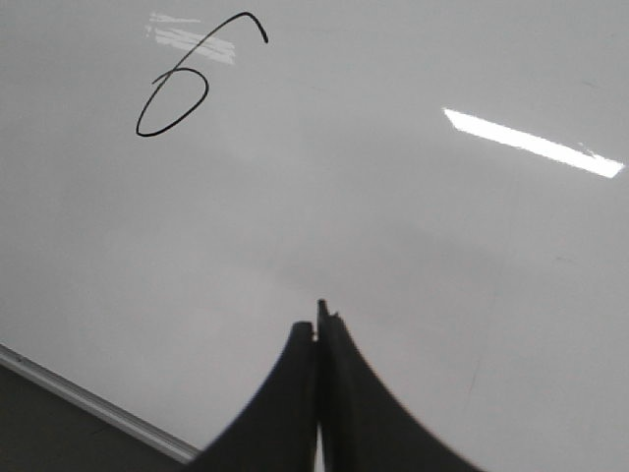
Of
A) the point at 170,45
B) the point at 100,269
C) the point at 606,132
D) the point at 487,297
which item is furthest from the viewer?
the point at 100,269

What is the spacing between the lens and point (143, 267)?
38.3cm

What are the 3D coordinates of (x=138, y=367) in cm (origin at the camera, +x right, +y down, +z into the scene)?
(-14.2, 11.7, 40.0)

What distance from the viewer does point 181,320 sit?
38.0 cm

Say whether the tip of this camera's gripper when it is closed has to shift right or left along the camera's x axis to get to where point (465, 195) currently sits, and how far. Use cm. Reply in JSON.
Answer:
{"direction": "right", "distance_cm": 9.3}

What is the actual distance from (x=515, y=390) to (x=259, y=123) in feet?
0.795

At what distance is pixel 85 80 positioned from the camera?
372 mm

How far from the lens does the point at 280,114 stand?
1.081ft

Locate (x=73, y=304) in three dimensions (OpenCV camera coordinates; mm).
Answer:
(-200, 67, 410)

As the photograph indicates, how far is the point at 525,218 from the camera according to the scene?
29.3 centimetres

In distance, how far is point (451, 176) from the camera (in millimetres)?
302

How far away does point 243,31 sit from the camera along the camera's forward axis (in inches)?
12.92

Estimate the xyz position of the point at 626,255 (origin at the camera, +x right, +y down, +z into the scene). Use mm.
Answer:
(180, 17, 279)

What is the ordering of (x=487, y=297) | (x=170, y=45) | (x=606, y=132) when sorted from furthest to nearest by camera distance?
1. (x=170, y=45)
2. (x=487, y=297)
3. (x=606, y=132)

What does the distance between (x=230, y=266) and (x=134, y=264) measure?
0.084m

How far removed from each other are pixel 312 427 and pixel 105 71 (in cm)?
36.1

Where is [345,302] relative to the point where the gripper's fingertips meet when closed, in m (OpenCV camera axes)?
(0.021, 0.022, 0.219)

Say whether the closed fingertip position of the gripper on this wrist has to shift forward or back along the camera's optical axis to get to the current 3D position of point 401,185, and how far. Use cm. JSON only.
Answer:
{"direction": "forward", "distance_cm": 19.6}

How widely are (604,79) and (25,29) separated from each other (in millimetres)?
411

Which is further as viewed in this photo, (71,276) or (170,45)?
(71,276)

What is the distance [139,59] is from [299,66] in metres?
0.124

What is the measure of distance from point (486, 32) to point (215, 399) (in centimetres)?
32.0

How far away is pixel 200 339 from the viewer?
1.238ft

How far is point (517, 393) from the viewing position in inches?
12.21

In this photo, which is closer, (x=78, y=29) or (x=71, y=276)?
(x=78, y=29)

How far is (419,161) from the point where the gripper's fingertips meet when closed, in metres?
0.213

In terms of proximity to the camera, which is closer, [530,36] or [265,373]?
[530,36]
